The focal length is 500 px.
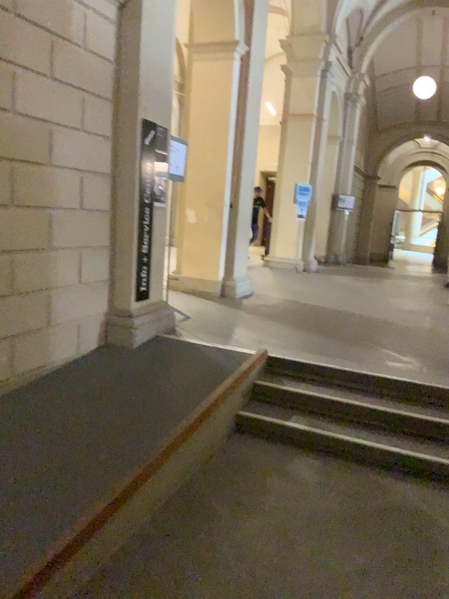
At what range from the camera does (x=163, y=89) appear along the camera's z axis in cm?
417

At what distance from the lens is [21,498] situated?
7.41 feet

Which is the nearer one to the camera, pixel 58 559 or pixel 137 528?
pixel 58 559

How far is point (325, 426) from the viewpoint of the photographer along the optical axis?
11.5ft

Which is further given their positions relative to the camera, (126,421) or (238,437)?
(238,437)

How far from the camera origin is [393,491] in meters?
2.92

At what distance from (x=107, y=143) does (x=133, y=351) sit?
167cm

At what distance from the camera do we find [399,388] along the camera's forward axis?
3.82 metres

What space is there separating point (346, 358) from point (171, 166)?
88.9 inches

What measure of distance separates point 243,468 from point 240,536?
25.5 inches

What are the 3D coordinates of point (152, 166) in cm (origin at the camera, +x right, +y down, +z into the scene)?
(-63, -112, 426)

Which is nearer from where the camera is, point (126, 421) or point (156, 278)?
point (126, 421)

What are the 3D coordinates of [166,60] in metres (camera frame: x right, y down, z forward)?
(-0.49, -1.95, 4.11)

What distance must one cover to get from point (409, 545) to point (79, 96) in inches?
136

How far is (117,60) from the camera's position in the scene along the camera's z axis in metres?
3.93

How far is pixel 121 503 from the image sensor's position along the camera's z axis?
2264 millimetres

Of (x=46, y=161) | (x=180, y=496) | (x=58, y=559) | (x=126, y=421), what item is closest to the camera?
(x=58, y=559)

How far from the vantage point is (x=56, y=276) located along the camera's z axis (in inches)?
140

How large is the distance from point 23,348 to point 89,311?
27.9 inches

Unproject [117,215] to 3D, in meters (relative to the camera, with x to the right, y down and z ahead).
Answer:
(-0.90, -0.68, 4.11)

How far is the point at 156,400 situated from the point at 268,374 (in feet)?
3.62

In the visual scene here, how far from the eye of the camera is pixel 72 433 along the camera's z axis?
2811 millimetres

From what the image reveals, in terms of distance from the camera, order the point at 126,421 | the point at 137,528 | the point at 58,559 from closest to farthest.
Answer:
1. the point at 58,559
2. the point at 137,528
3. the point at 126,421
